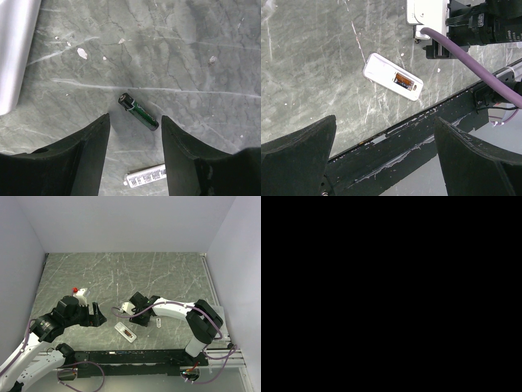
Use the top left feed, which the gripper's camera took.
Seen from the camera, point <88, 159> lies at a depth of 3.6 in.
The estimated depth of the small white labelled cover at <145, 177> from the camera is 7.9 in.
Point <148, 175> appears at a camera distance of 7.8 in.
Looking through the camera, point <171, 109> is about 6.0 in away.
